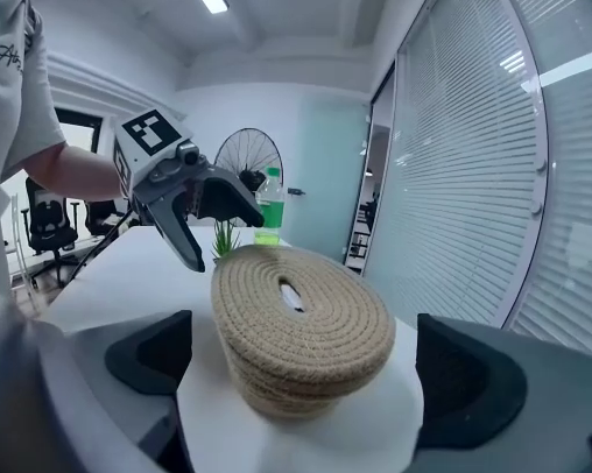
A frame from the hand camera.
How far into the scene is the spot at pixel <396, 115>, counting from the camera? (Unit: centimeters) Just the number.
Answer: 106.3
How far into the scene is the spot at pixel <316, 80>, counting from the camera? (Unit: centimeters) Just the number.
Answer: 186.9
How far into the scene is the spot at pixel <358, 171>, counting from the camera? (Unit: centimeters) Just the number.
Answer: 207.7
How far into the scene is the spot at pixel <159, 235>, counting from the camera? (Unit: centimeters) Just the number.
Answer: 54.0
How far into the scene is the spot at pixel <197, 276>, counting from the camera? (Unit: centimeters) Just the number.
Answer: 35.5
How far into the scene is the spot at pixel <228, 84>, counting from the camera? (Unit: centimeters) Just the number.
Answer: 199.4
